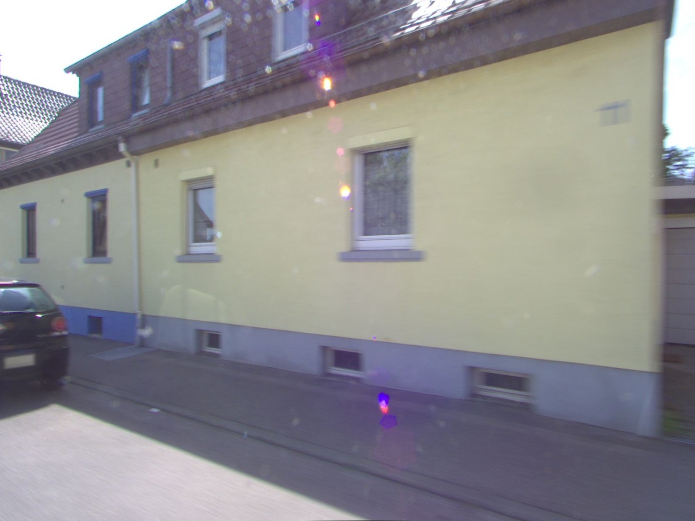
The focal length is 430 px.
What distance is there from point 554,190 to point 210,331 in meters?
5.68

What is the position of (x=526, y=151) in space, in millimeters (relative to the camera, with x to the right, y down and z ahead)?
(1776, -1042, 4203)

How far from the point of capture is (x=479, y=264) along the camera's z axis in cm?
446

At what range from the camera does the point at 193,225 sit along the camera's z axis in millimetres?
7477

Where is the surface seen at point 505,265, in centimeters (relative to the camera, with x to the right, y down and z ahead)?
(162, 5, 431)

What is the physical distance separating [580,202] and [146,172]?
7.30 meters

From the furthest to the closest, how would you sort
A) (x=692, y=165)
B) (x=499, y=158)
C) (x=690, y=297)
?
(x=692, y=165) > (x=690, y=297) > (x=499, y=158)

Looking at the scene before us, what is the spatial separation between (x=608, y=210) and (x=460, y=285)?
1.54 metres

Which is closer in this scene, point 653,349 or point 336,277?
point 653,349

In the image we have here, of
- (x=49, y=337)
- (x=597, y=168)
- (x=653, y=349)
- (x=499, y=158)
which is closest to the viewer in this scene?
(x=653, y=349)

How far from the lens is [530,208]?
165 inches

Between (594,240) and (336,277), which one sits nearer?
(594,240)

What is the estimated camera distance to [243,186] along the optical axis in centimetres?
657

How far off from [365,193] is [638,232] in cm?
305

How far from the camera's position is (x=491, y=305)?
4388 mm

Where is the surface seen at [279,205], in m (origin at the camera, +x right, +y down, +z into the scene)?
(-0.98, -0.75, 6.13)

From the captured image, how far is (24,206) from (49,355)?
321 inches

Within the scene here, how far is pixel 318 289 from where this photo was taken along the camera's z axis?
5.72 metres

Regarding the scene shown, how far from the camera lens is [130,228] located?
331 inches

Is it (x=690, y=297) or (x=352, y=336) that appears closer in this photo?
(x=352, y=336)

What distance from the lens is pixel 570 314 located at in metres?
3.95

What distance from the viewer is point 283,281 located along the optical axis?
6071mm

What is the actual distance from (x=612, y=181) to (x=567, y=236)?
59cm
